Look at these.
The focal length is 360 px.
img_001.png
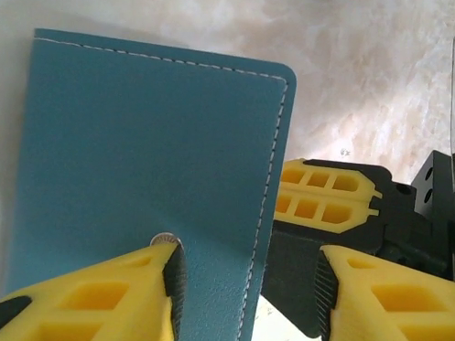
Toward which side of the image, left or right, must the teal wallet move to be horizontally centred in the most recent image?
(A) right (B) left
(A) right
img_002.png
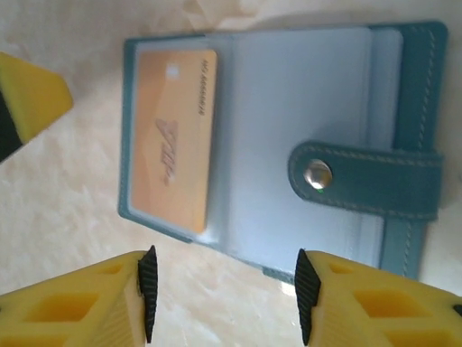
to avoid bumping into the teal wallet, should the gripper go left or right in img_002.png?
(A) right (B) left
(B) left
